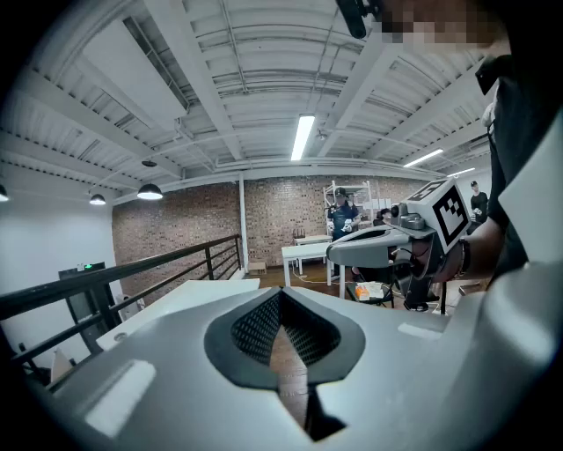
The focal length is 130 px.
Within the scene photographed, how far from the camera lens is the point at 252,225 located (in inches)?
131.05

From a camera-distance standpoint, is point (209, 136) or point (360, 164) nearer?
point (209, 136)

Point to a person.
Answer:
(341, 215)

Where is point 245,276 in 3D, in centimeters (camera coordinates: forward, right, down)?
(299.6, -84.9, 128.0)

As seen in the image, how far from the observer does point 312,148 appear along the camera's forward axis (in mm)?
3047

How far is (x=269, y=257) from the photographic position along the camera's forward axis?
333.3 cm

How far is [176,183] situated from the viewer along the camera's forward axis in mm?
3166

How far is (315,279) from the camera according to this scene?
2507 mm

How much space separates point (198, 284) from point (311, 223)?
9.725ft

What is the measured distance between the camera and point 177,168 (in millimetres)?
3002

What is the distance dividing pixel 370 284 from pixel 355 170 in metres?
3.432

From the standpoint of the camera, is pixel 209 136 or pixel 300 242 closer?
pixel 209 136

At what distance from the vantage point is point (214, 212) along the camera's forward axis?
3.303 meters

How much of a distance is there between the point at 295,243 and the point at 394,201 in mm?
3531

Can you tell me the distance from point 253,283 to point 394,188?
4983 mm

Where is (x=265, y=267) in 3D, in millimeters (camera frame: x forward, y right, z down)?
(3076, -390, 1071)

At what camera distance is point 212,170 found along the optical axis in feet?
9.798

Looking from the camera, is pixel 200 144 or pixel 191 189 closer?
pixel 200 144
